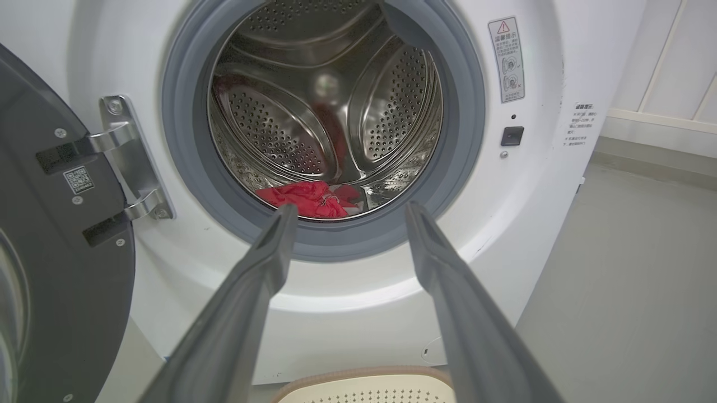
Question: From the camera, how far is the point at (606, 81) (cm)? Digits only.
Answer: 26.6

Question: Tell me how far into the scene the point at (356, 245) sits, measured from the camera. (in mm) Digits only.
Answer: 374

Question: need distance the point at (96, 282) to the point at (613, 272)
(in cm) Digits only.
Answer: 106.4

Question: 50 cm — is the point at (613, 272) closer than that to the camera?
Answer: No.

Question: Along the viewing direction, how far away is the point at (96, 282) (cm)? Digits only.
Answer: 25.2

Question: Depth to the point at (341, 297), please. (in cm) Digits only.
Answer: 41.3

